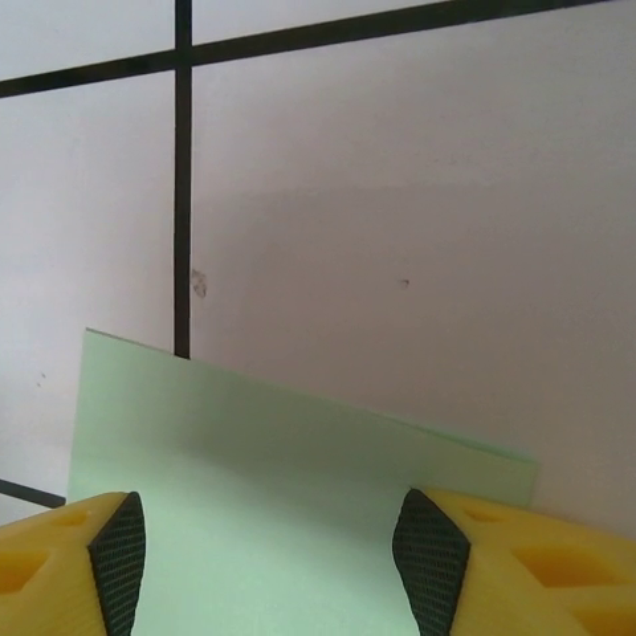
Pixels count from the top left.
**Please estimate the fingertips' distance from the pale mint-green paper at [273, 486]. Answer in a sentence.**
The pale mint-green paper lies roughly 1.0 cm from the fingertips.

